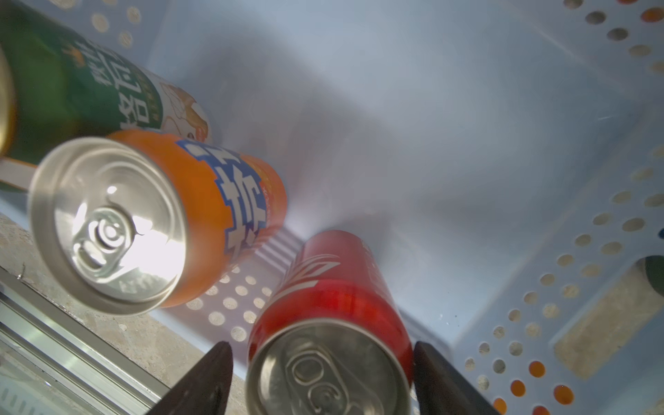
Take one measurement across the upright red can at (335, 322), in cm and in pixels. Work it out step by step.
Actual size ≈ 5.4 cm
Opposite edges: (255, 322), (402, 322)
Size in pixels = 402 - 255 = 147 px
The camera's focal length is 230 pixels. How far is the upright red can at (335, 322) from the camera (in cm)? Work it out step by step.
Distance = focal length · actual size / size in pixels = 230 · 5.4 / 147 = 8.4 cm
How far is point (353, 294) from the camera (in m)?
0.083
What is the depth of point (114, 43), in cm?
15.2
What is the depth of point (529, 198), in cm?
16.4
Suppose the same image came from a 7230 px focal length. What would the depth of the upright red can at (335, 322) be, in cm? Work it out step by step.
Distance = focal length · actual size / size in pixels = 7230 · 5.4 / 147 = 265.6 cm
